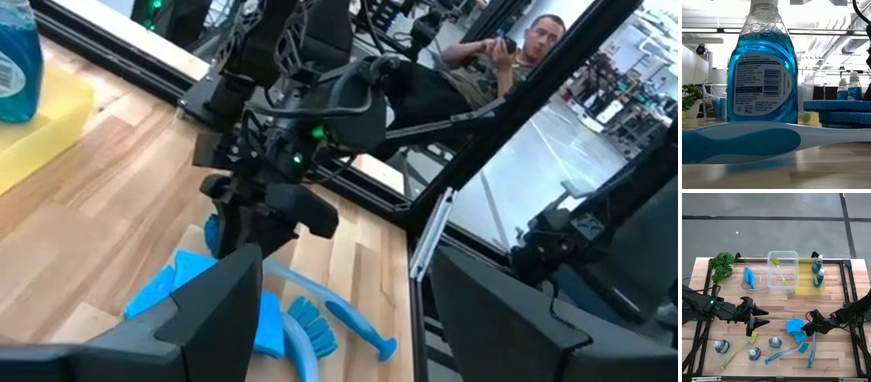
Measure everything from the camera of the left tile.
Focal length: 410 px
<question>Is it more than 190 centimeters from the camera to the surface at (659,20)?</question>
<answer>Yes.</answer>
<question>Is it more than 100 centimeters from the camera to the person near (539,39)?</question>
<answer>Yes.</answer>
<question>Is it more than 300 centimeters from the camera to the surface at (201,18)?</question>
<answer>No.</answer>
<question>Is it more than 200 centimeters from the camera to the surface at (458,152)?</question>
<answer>No.</answer>
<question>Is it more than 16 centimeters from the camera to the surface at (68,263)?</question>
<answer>Yes.</answer>
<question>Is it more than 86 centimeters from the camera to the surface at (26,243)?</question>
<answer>No.</answer>
